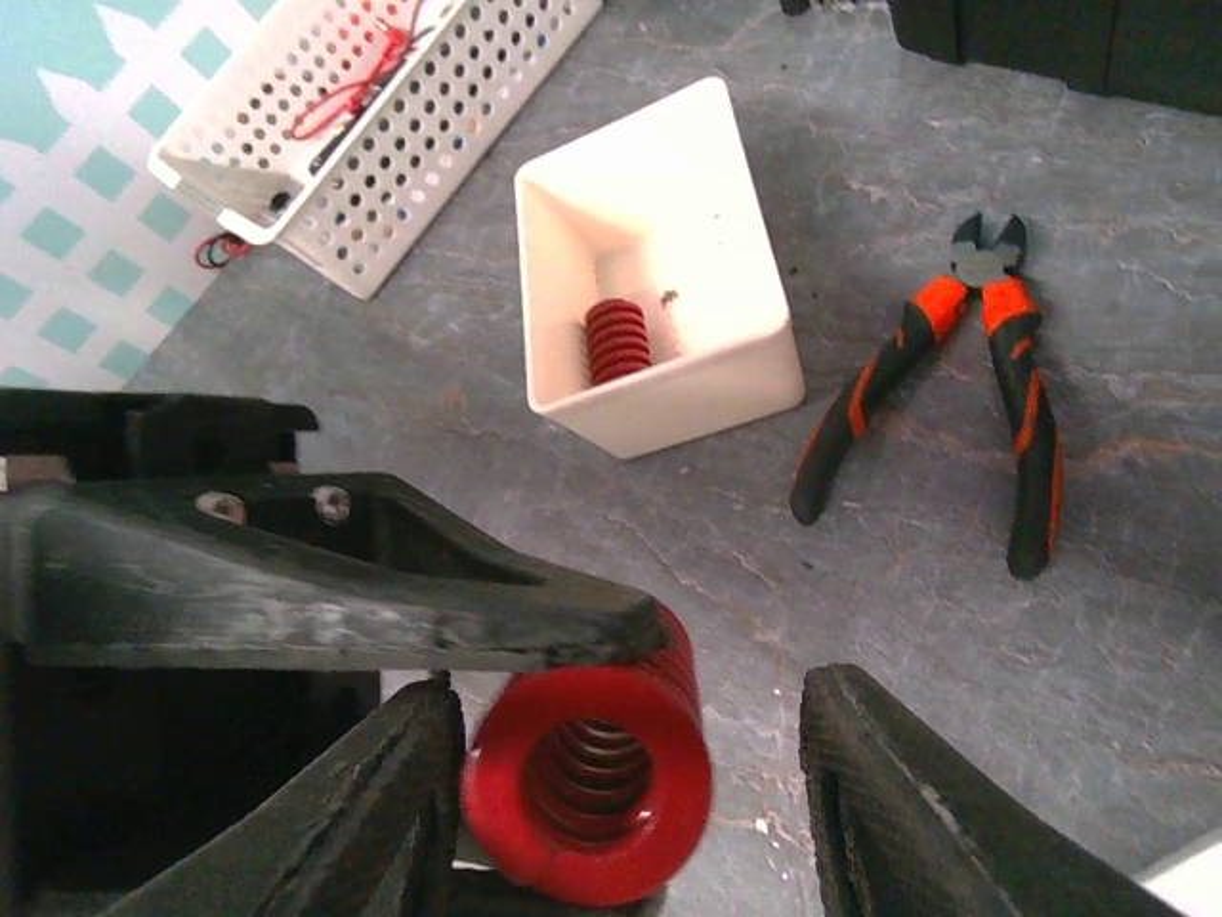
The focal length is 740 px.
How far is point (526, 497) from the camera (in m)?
0.37
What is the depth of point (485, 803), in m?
0.09
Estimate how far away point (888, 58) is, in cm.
38.1
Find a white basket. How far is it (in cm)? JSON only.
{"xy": [354, 214], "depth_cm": 44.3}
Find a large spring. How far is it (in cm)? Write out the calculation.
Location: (587, 782)
Endpoints: (477, 835), (701, 730)
Apparent span = sqrt((701 - 477)**2 + (835 - 730)**2) = 247 px
Physical span ~ 3.0 cm
Distance = focal length * physical span / apparent span = 740 * 3.0 / 247 = 9.0 cm
